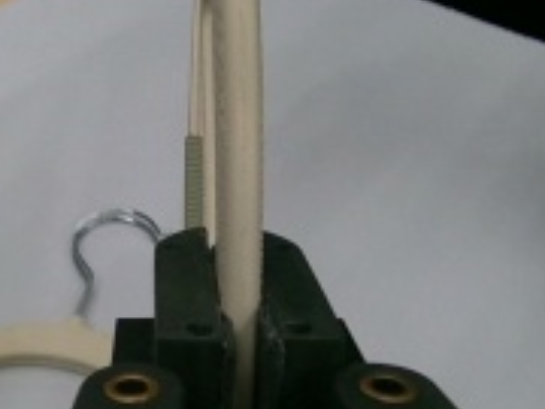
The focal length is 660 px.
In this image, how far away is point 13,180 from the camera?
1.223 ft

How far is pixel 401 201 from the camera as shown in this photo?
16.02 inches

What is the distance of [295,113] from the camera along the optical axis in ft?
1.485

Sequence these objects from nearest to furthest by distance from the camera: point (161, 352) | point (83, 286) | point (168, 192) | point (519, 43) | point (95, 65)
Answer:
point (161, 352) → point (83, 286) → point (168, 192) → point (95, 65) → point (519, 43)

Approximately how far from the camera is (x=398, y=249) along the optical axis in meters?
0.379

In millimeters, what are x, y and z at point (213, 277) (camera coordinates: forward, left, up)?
(93, 9, -10)

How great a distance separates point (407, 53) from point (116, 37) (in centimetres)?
21.6

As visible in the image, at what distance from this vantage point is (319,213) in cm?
39.0

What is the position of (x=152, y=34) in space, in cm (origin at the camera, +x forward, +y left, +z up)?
(49.6, 9.1, 12.8)

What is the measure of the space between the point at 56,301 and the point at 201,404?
10.33 inches

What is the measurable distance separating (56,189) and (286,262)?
304 millimetres

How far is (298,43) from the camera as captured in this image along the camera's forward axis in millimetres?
510

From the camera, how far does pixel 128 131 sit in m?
0.417

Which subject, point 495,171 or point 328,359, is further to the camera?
point 495,171

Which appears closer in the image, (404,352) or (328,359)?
(328,359)

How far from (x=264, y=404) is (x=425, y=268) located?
1.000 feet

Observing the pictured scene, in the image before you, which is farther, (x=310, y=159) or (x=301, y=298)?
(x=310, y=159)

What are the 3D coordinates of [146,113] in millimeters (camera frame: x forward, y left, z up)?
(432, 84, 60)

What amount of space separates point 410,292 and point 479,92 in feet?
0.639

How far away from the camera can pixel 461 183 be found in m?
0.425

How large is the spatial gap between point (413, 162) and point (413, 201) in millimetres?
35

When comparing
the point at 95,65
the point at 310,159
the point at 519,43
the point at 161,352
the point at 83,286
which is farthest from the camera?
the point at 519,43

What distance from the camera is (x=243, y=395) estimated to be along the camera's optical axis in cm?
8.5
